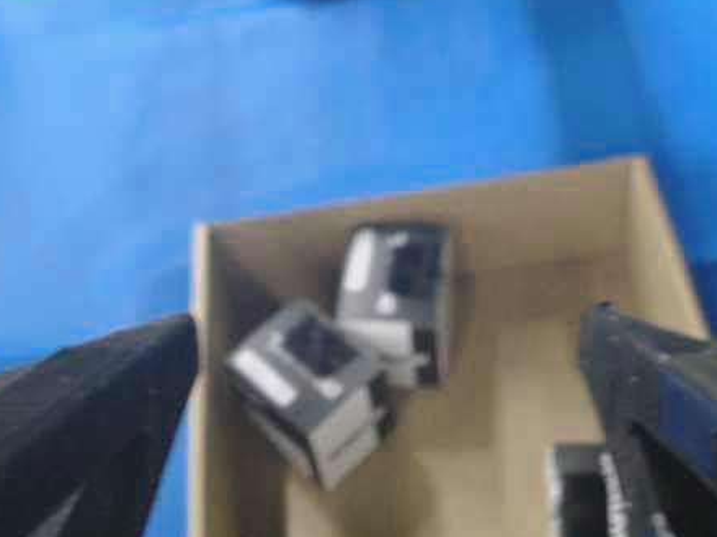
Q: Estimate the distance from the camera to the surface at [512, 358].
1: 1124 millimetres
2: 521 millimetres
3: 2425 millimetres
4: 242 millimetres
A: 2
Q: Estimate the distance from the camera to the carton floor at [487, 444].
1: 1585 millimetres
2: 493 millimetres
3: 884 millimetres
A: 2
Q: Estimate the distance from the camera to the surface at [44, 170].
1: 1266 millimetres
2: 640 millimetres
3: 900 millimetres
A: 2
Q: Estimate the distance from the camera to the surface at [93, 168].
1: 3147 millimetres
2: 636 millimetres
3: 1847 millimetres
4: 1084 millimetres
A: 2
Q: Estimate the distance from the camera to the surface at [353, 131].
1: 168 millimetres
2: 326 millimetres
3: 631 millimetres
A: 3
